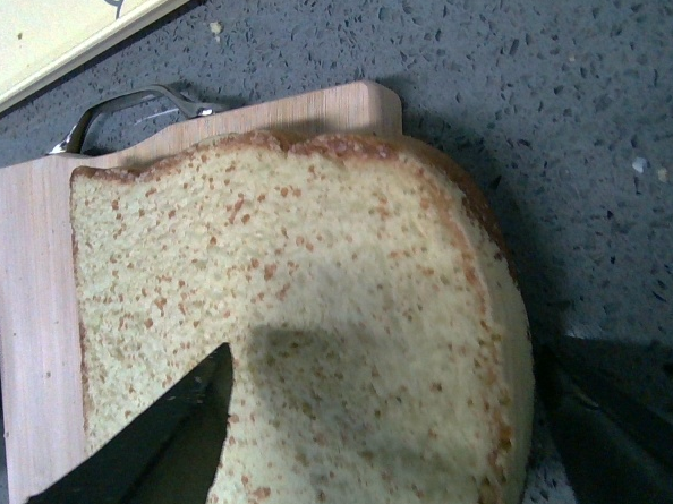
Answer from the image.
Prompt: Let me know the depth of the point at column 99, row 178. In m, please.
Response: 0.15 m

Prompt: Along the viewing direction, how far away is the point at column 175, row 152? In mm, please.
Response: 147 mm

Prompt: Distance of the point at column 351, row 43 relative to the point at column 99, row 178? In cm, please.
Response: 10 cm

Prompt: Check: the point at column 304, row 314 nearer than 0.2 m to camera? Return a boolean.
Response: true

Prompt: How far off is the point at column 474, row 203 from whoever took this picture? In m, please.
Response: 0.09 m

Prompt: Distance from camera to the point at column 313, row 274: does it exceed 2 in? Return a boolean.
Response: true

